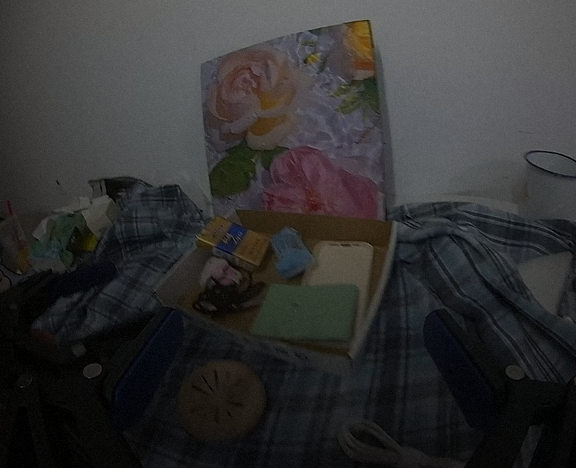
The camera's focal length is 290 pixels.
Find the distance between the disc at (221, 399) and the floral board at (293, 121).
roughly 35.6 cm
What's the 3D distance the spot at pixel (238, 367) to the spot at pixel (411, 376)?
roughly 14.8 cm
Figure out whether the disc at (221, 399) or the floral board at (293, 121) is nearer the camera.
the disc
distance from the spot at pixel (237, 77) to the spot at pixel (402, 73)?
roughly 26.0 cm
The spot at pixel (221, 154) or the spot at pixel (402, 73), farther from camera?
the spot at pixel (221, 154)
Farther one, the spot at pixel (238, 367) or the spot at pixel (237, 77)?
the spot at pixel (237, 77)
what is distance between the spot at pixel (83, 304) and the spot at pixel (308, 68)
roughly 49.5 cm
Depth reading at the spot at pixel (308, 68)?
roughly 35.4 cm
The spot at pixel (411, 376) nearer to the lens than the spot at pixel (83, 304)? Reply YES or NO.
YES
